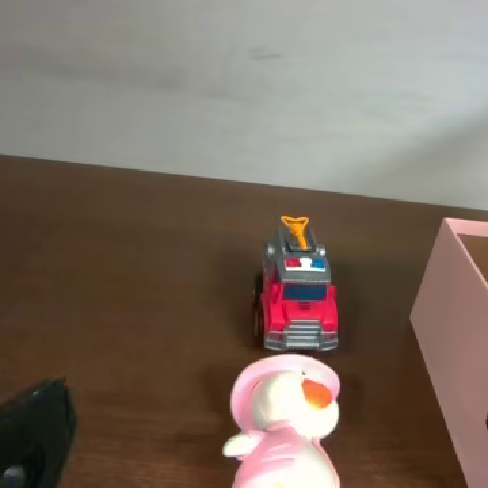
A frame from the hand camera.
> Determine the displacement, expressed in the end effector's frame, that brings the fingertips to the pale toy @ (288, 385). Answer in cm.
You'd move 0.3 centimeters right, 11.0 centimeters down and 12.0 centimeters forward.
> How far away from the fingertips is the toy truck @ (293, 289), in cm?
Close to 21.8 centimeters.
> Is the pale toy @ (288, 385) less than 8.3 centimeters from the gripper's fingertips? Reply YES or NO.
NO
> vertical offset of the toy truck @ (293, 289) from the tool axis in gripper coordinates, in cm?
Shift 9.4 centimeters down.
